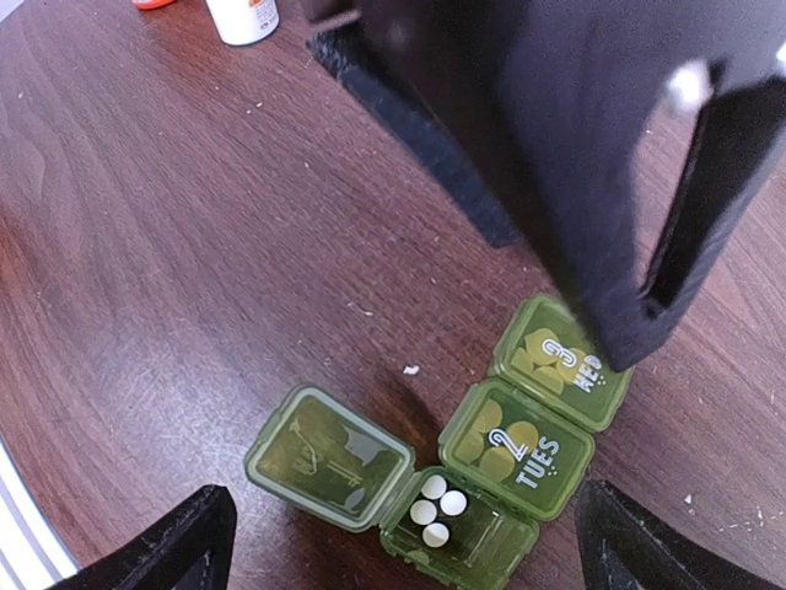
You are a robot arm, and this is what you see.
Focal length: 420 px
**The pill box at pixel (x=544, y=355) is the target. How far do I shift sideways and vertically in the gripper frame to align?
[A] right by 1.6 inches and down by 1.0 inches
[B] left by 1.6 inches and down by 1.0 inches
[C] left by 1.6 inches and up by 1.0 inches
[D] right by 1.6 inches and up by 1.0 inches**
[D] right by 1.6 inches and up by 1.0 inches

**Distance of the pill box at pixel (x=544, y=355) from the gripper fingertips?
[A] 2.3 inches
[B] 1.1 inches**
[A] 2.3 inches

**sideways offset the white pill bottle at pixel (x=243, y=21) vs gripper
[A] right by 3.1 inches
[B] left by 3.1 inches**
[B] left by 3.1 inches

